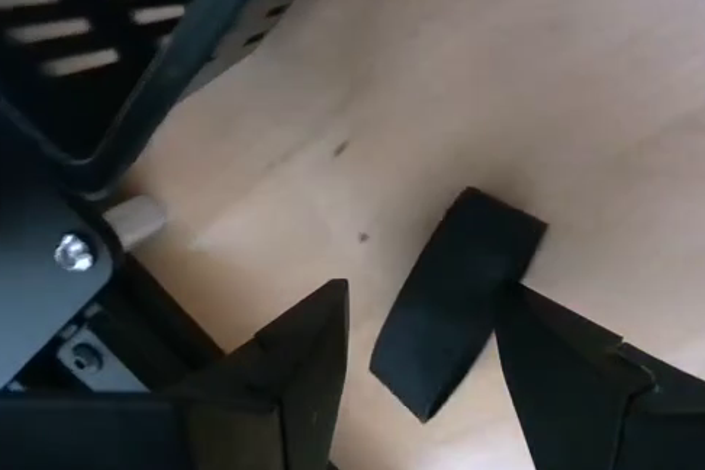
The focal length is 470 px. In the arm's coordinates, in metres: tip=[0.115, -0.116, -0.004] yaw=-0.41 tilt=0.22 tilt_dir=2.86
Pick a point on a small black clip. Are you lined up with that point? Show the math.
Small black clip: pixel (453, 302)
Spot straight below the gripper: (424, 284)
Error right in the image ~ 0.007 m
Error up in the image ~ -0.004 m
Image right, in the arm's axes = (cos(yaw), sin(yaw)) = (cos(-0.41), sin(-0.41)) = (0.917, -0.399)
Image up, in the arm's axes = (-sin(yaw), cos(yaw)) = (0.399, 0.917)
Move = error right * image right + error up * image up = 0.007 * (0.917, -0.399) + (-0.004) * (0.399, 0.917) = (0.005, -0.006) m
Goal = tip + move = (0.115, -0.116) + (0.005, -0.006) = (0.120, -0.122) m
Distance to move = sqrt(0.005**2 + (-0.006)**2) = 0.008 m
Lined up (within 0.02 m)? 0.008 < 0.02, so yes
